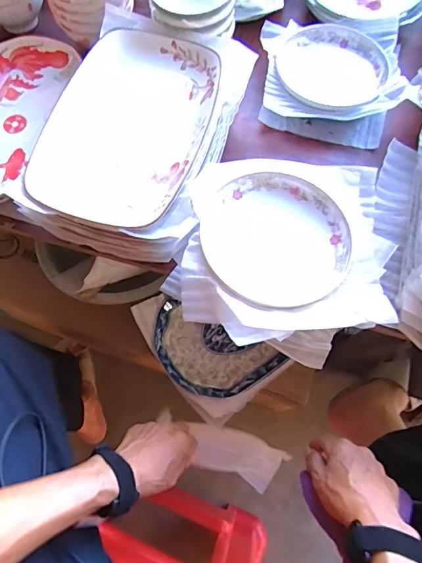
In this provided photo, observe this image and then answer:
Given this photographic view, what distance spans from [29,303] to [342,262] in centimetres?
63.7

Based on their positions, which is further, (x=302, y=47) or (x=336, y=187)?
(x=302, y=47)

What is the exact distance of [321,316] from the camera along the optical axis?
1.388 ft

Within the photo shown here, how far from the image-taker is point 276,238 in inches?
19.50

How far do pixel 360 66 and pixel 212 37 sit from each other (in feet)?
0.800

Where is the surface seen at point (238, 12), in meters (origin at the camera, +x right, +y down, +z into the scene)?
(0.044, -0.439, 0.670)

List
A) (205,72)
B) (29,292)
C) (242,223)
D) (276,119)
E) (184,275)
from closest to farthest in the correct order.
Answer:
(184,275) → (242,223) → (205,72) → (276,119) → (29,292)

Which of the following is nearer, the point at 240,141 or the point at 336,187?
the point at 336,187

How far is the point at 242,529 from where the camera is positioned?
0.842 m

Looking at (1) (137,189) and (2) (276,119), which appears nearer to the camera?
(1) (137,189)

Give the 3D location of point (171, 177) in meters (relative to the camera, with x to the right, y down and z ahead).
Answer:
(-0.050, -0.130, 0.517)

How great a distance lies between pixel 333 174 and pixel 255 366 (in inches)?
11.84

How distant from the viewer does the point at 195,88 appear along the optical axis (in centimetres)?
57.6

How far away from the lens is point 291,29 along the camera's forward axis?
0.685m

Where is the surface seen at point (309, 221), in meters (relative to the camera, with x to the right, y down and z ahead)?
(0.121, -0.073, 0.502)

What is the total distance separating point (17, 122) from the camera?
64.8 cm

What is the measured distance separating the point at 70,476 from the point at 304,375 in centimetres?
42.3

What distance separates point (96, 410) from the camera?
36.14 inches

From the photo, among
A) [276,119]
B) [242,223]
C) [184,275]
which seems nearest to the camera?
[184,275]

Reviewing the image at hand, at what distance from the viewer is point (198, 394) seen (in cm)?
59.9

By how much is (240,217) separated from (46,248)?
1.253ft

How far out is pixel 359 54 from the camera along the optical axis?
671 mm

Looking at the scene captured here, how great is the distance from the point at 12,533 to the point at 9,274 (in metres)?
0.603
